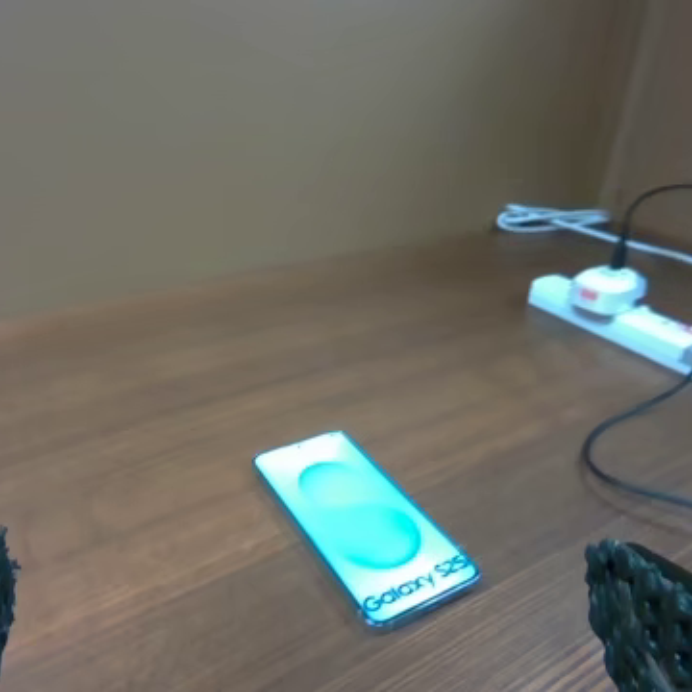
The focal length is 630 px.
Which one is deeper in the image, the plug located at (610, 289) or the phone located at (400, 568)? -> The plug.
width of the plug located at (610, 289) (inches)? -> 1.9 inches.
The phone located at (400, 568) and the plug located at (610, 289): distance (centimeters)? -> 38.8 centimeters.
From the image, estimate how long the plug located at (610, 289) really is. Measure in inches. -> 2.7 inches.
